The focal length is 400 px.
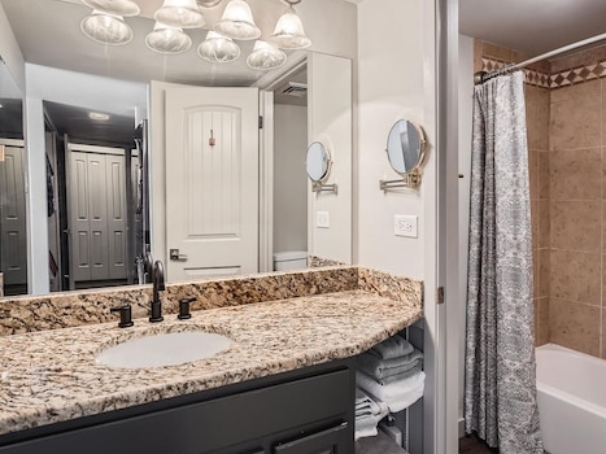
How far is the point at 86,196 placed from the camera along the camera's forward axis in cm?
136

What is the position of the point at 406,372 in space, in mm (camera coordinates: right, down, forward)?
(381, 540, 1557)

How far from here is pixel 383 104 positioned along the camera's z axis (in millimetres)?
1739

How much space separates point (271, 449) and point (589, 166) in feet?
8.77

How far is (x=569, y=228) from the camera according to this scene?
111 inches

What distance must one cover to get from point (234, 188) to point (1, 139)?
835 millimetres

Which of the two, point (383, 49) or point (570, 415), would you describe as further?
point (570, 415)

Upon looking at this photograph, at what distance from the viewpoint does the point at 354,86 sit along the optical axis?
189 centimetres

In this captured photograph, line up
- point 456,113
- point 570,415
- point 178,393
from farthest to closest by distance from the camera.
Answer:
point 570,415 → point 456,113 → point 178,393

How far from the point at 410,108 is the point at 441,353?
38.2 inches

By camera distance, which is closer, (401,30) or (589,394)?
(401,30)

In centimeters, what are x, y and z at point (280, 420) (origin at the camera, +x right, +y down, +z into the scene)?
(-6, 51, 108)

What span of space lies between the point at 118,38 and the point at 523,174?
204 centimetres

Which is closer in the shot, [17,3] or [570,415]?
[17,3]

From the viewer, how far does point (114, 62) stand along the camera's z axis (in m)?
1.37

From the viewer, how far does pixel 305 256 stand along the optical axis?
1850mm

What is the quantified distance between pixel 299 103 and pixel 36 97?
1.05m

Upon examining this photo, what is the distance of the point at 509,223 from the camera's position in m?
2.19

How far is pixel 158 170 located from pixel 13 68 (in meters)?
0.58

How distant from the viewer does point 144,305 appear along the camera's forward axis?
1.40 meters

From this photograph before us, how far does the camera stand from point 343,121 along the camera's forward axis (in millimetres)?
1884

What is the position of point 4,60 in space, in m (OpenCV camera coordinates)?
(-0.98, -0.55, 1.19)

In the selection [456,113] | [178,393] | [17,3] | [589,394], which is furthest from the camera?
[589,394]
